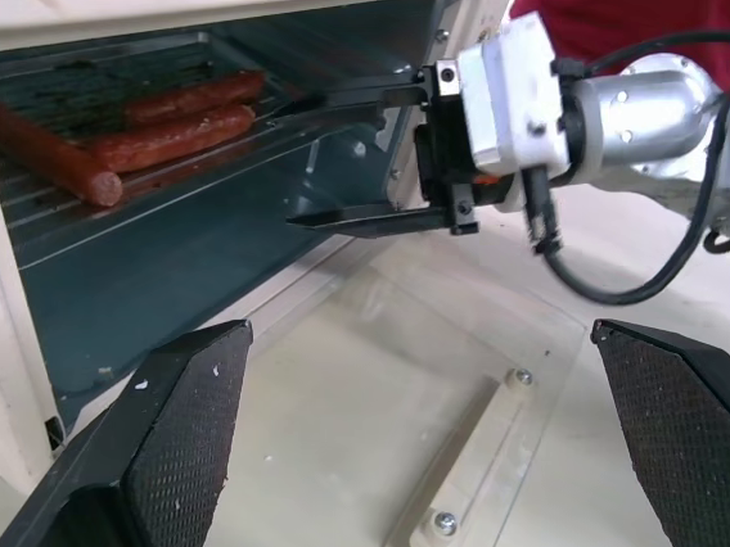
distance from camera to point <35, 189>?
Roughly 228 millimeters from the viewpoint.
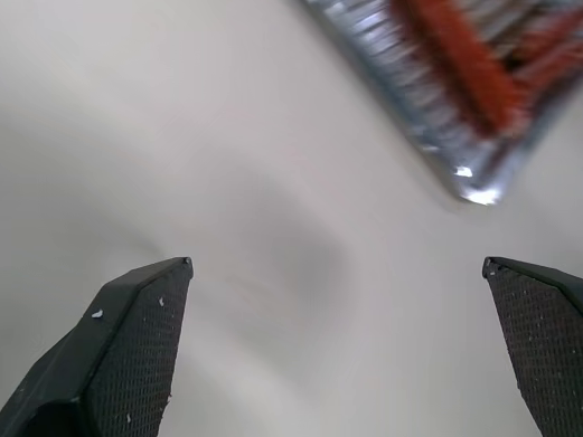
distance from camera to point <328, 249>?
Roughly 162 millimeters from the viewpoint.
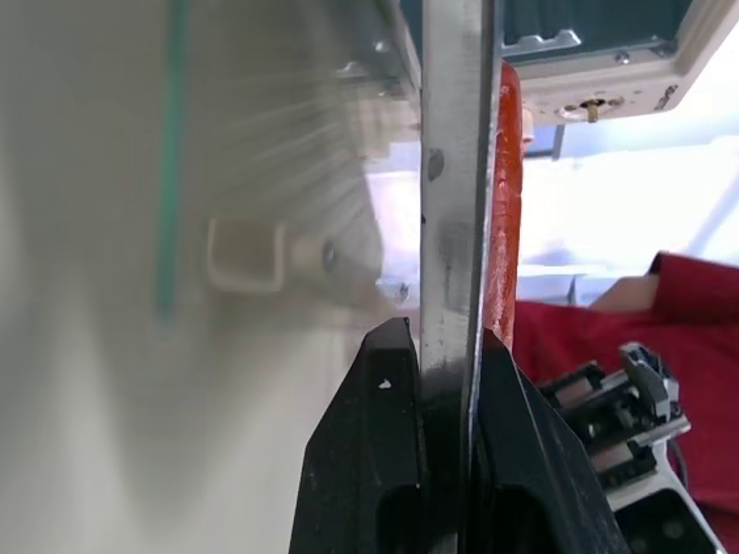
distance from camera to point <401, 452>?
Roughly 63 millimeters from the viewpoint.
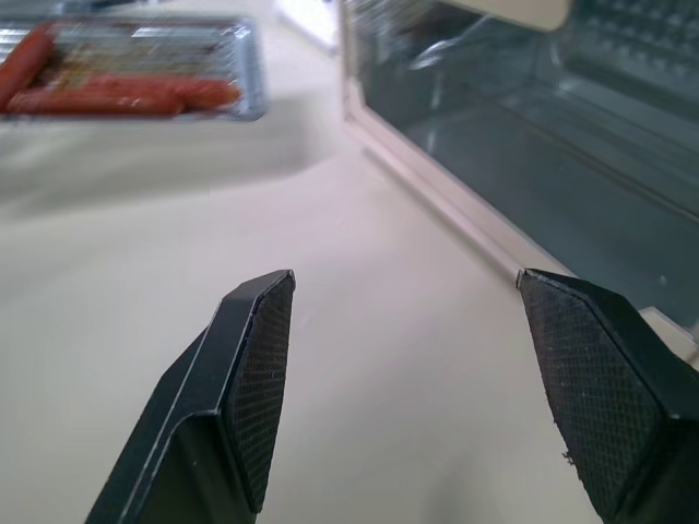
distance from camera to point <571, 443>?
Roughly 76 millimeters from the viewpoint.
